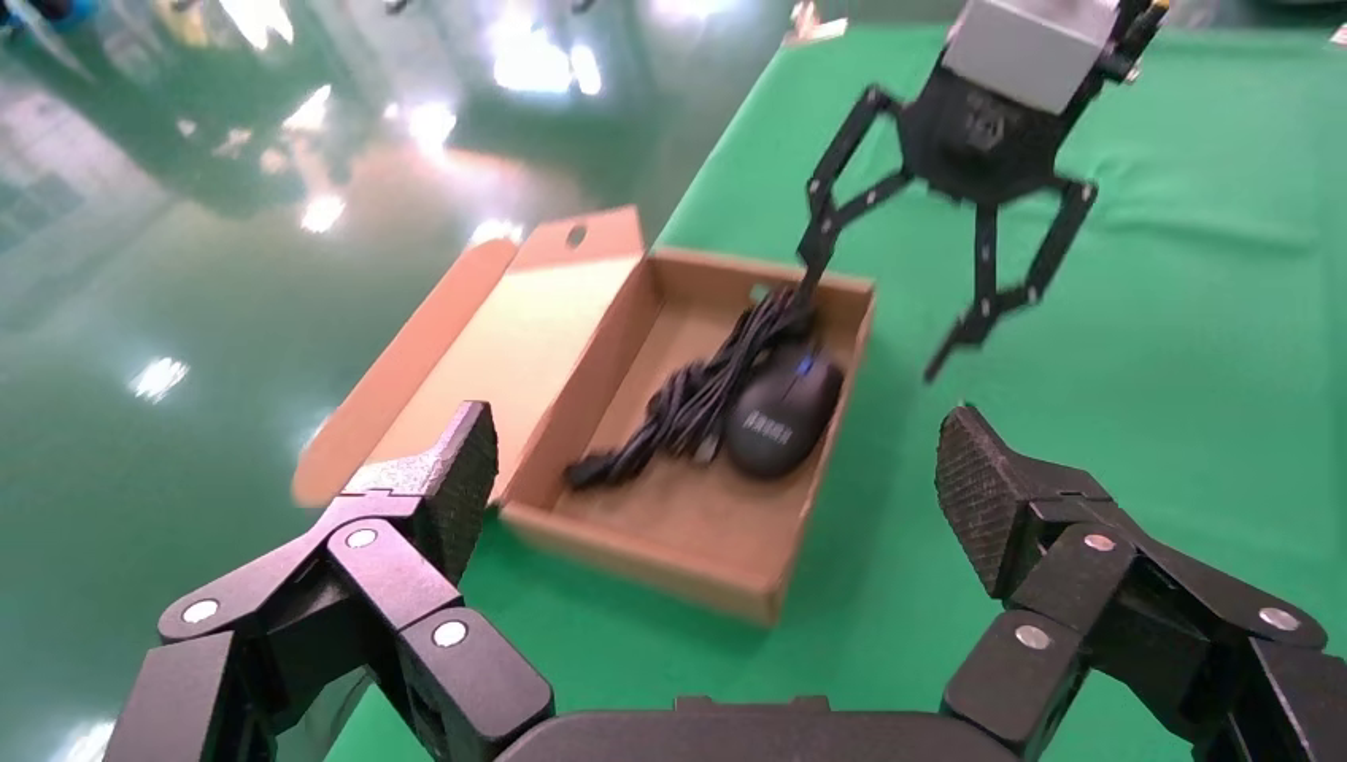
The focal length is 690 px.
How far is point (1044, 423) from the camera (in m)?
0.468
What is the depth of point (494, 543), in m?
0.487
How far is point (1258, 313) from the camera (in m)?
0.488
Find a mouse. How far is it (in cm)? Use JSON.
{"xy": [783, 408], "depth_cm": 47.0}
